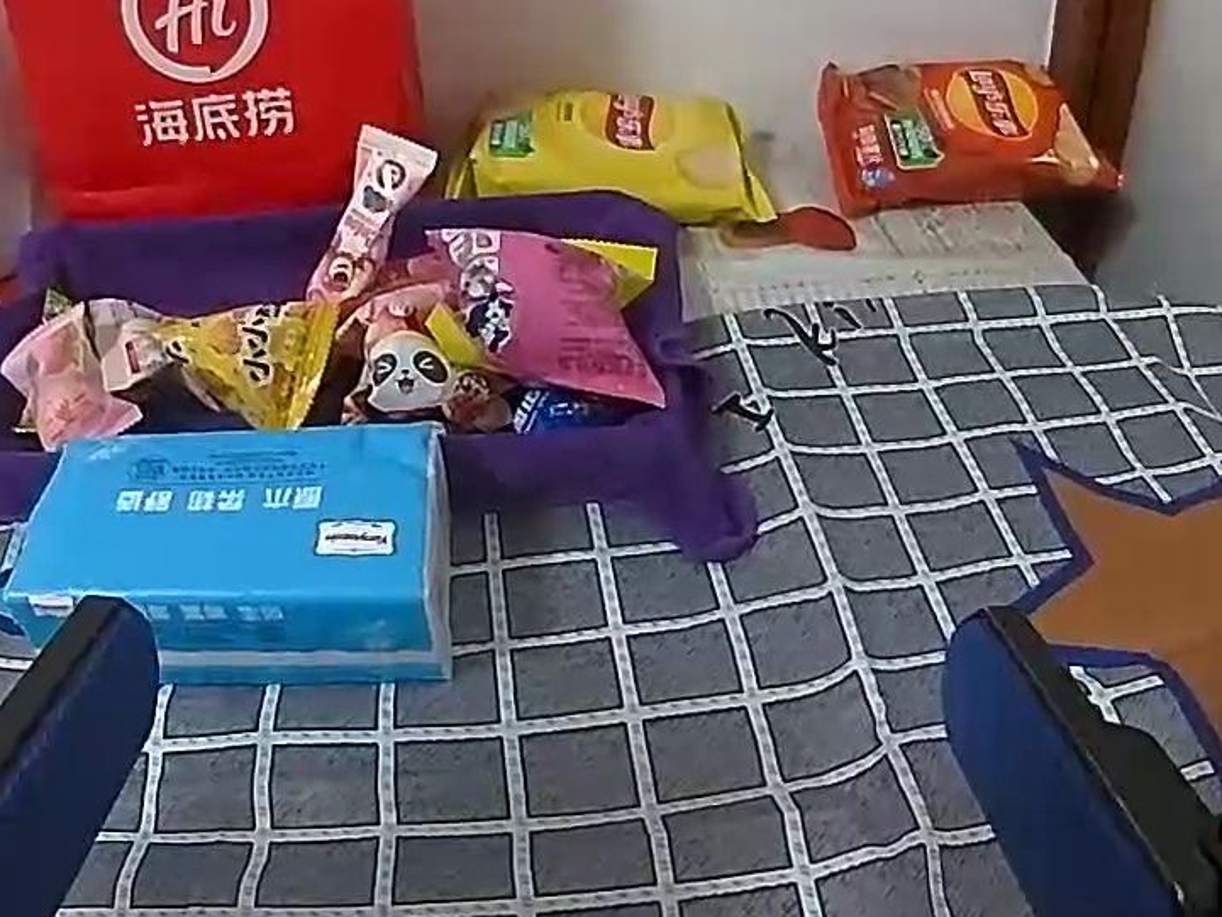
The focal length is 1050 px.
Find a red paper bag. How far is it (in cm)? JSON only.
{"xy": [204, 4], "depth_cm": 52.4}
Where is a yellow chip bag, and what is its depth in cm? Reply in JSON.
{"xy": [616, 146], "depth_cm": 61.3}
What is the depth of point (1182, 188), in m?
0.607
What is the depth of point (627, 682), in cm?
35.4
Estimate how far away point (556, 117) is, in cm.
62.8
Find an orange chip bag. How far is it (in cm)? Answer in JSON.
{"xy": [966, 129], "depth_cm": 62.6}
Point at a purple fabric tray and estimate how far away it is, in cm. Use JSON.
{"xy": [192, 256], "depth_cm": 57.0}
